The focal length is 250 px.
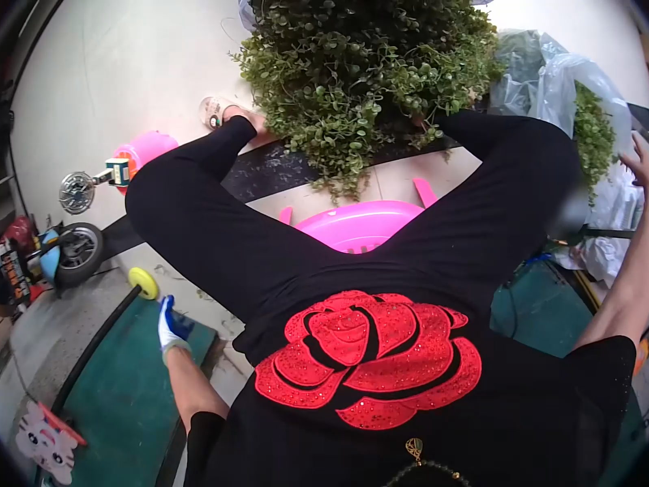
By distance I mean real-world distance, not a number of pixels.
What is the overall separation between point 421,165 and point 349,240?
1.236ft

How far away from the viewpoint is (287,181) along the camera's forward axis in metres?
0.723

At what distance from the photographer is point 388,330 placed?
20.7 centimetres

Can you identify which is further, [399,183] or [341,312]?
[399,183]

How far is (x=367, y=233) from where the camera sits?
47.0 cm

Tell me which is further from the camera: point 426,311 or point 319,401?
point 426,311

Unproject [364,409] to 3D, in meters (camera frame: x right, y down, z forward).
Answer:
(0.029, 0.121, 0.150)

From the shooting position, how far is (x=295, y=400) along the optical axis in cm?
16.7

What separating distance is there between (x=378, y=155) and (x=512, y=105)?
0.410 m

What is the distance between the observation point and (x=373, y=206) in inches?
18.85

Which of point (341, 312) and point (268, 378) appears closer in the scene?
point (268, 378)

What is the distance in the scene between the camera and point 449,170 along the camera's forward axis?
651 millimetres

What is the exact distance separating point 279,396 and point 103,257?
54.38 inches

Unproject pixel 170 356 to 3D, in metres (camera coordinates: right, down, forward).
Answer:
(-0.319, 0.237, 0.405)

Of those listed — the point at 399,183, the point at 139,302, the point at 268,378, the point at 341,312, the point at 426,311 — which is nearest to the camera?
the point at 268,378

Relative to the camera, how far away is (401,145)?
60.8 centimetres

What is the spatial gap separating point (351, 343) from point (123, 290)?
137.6 centimetres

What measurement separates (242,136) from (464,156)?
61.3 cm

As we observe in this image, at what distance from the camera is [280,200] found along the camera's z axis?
0.751 m

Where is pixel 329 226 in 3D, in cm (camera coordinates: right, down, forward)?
(0.9, -3.2, 46.7)

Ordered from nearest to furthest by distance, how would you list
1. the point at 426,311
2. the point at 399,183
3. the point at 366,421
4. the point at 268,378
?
the point at 366,421
the point at 268,378
the point at 426,311
the point at 399,183

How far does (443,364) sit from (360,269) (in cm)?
18.6

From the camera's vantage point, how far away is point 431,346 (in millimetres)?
181
